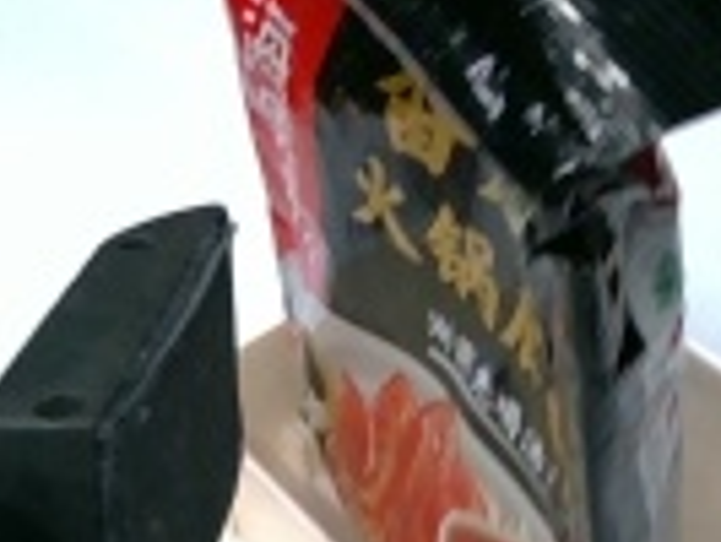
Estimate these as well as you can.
[request] What's the camera's distance to the point at x=306, y=349?
[reply] 263 mm
[request] how far past the point at x=604, y=371 is the point at x=409, y=398, depth-wise
[reply] 94 mm
[request] At what distance from the camera does the point at x=387, y=533 appear?
[reply] 243 mm
[request] distance from the point at x=479, y=29 to the point at x=149, y=84?
[reply] 370 mm
[request] Distance of the point at x=479, y=29 from the lens?
[reply] 116 mm
[request] the point at x=149, y=84 or the point at x=555, y=230 nearer to camera
[reply] the point at x=555, y=230
[request] How far apart, point to point, are the point at x=306, y=349 and the point at x=555, y=230?
[reply] 156 mm
[request] How much distance lies between the point at x=409, y=398 and the point at x=387, y=533, point to point?
[reply] 35 mm
